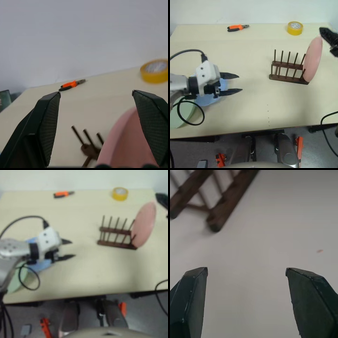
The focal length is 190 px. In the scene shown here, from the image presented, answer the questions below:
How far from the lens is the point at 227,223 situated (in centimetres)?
27.7

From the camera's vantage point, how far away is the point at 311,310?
78mm

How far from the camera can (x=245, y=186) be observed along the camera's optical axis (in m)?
0.297

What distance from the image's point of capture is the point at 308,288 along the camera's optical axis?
8.1 centimetres

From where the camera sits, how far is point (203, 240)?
0.270 meters

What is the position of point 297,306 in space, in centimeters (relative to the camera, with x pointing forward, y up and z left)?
(9.3, -2.5, -2.1)

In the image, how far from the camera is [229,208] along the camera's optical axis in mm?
273

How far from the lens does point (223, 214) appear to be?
0.874 ft

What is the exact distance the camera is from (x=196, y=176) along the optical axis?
1.040 ft

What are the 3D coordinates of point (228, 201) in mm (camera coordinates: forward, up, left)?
(274, 77, 37)

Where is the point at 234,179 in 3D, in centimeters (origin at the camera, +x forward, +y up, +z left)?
(29.4, 11.8, 3.0)

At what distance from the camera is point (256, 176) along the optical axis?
1.040ft

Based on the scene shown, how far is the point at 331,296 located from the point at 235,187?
250 mm
